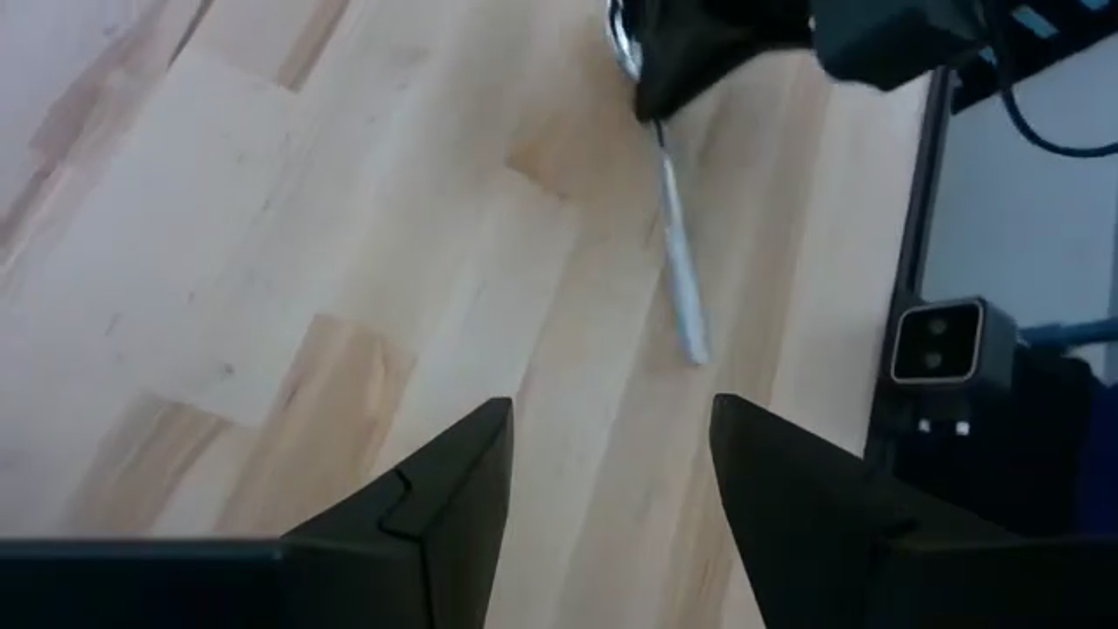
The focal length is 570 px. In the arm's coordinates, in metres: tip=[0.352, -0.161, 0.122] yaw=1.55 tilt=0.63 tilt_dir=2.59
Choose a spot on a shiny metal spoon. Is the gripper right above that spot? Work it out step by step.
Shiny metal spoon: at (626, 46)
Where the gripper would land: (478, 421)
Gap right in the picture ~ 0.064 m
Gap up in the picture ~ 0.178 m
Picture right, in the arm's axes = (cos(yaw), sin(yaw)) = (cos(1.55), sin(1.55)) = (0.021, 1.000)
Picture up, in the arm's axes = (-sin(yaw), cos(yaw)) = (-1.000, 0.021)
Move = gap right * picture right + gap up * picture up = 0.064 * (0.021, 1.000) + 0.178 * (-1.000, 0.021) = (-0.177, 0.068) m
Goal = tip + move = (0.352, -0.161) + (-0.177, 0.068) = (0.175, -0.093) m
Distance to move = sqrt((-0.177)**2 + 0.068**2) = 0.190 m
Lined up (within 0.02 m)? 0.190 >= 0.02, so no
